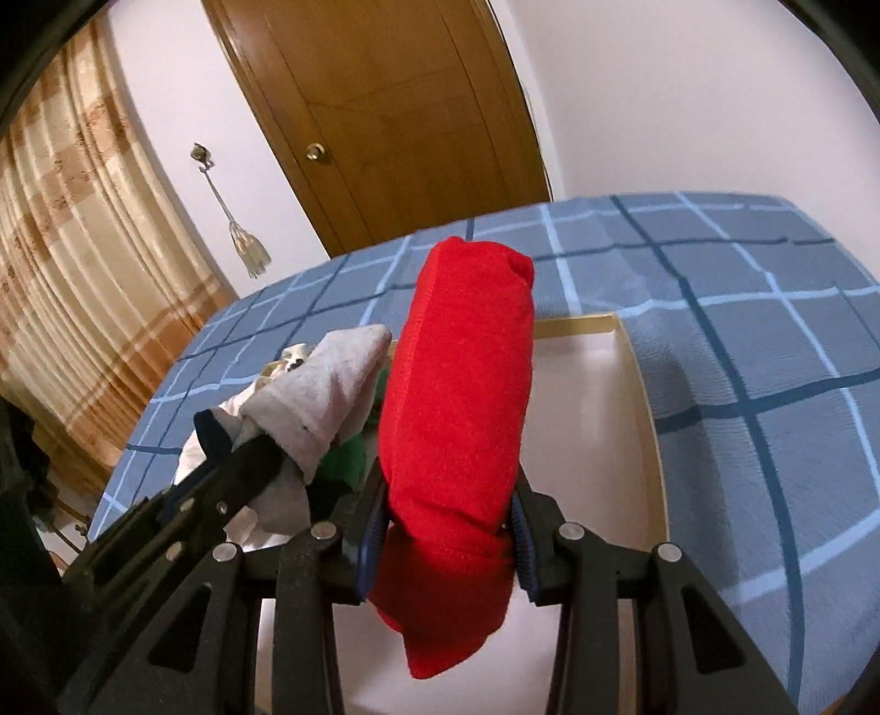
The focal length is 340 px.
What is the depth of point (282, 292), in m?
0.45
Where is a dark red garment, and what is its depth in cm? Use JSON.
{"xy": [460, 383], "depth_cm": 9.1}
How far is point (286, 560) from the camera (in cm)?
5.6
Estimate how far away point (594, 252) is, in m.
0.26
